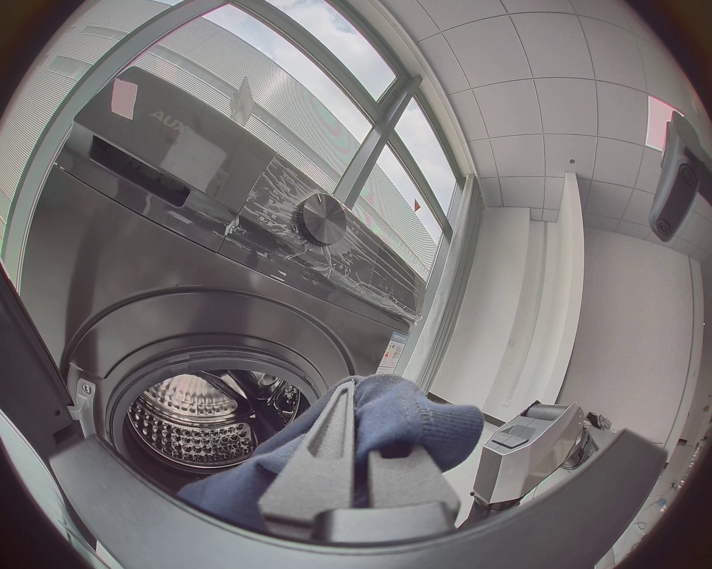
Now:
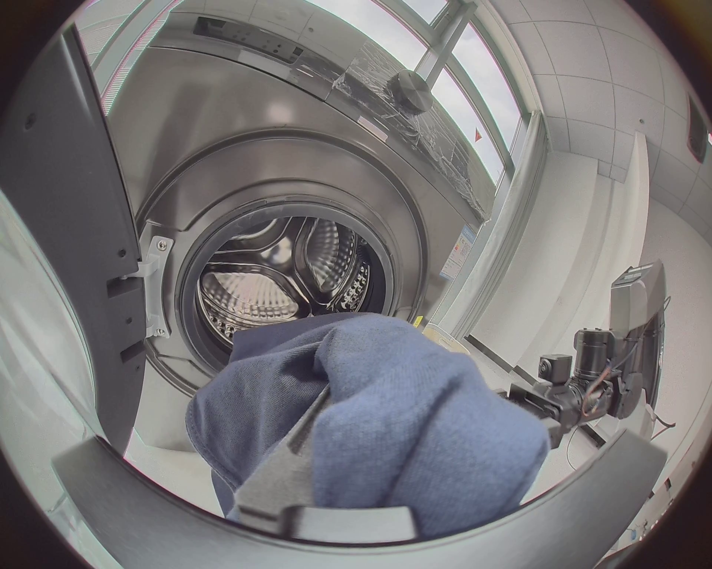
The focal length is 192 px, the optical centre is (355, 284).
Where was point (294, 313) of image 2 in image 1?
[234, 410]
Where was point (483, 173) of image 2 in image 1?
[408, 276]
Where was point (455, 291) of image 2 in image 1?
[408, 354]
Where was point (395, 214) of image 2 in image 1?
[312, 345]
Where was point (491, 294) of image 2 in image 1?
[444, 350]
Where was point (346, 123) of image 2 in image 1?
[245, 272]
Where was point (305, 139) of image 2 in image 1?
[204, 294]
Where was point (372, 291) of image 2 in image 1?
[303, 406]
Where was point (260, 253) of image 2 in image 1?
hidden
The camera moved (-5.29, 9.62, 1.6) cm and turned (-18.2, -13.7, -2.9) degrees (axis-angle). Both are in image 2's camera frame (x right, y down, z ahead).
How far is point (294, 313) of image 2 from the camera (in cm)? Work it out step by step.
Match in image 1: (234, 410)
Lens distortion: too large to triangulate
Depth by eye ≈ 60.5 cm
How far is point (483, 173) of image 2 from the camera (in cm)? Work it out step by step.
Match in image 1: (408, 276)
Lens distortion: too large to triangulate
Depth by eye ≈ 28.9 cm
